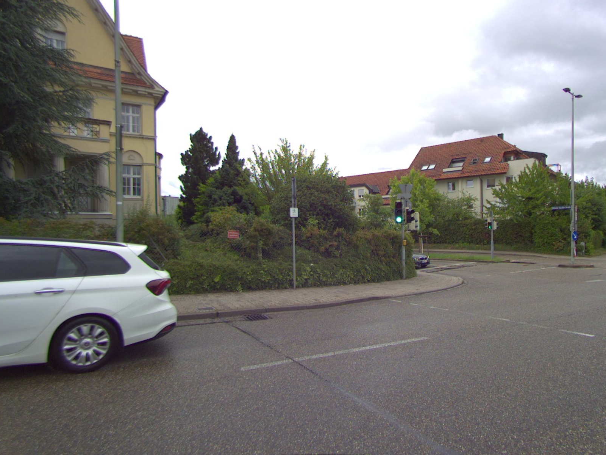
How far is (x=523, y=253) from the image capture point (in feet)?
103

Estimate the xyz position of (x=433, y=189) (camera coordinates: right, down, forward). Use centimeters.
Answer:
(1621, -455, 4525)

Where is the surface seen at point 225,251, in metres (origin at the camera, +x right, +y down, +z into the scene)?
(-2.29, 0.68, 11.28)

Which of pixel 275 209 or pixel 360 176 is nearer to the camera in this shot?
pixel 275 209

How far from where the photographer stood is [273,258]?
37.1ft

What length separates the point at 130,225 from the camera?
951 centimetres

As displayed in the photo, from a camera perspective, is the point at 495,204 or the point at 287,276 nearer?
the point at 287,276

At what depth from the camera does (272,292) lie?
31.1 feet

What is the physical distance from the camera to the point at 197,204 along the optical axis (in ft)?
71.0

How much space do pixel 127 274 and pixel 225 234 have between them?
5345 millimetres

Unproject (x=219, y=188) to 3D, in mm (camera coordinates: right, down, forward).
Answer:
(-4362, -1971, 19878)

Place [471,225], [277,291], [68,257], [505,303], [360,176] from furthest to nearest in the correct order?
[360,176]
[471,225]
[277,291]
[505,303]
[68,257]

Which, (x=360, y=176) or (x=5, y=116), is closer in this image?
(x=5, y=116)

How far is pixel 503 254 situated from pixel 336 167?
19.4 m

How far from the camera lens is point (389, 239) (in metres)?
14.1

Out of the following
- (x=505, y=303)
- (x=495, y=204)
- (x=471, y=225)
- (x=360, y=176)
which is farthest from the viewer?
(x=360, y=176)

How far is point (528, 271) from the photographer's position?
56.9 ft

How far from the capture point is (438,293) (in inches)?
404

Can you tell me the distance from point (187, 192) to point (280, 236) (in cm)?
1218

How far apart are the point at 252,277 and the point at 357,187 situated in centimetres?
4952

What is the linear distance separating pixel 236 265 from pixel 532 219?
1345 inches

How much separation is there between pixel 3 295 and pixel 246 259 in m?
6.45

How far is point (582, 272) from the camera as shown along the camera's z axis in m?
16.2
